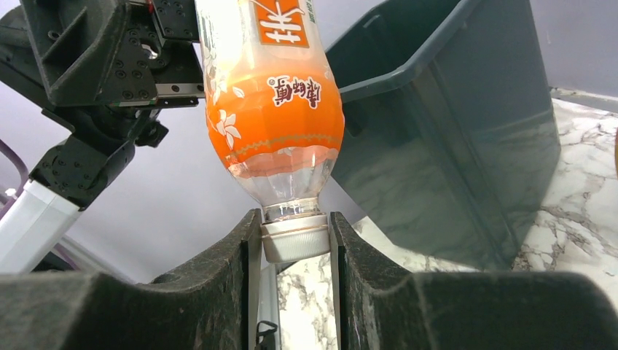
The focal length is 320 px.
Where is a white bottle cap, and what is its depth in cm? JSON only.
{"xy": [294, 237], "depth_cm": 12.7}
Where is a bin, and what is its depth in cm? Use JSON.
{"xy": [444, 168], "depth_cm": 32.8}
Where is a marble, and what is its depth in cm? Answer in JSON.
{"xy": [571, 238], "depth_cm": 41.8}
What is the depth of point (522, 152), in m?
0.406
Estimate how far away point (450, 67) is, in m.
0.285
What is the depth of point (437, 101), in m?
0.286
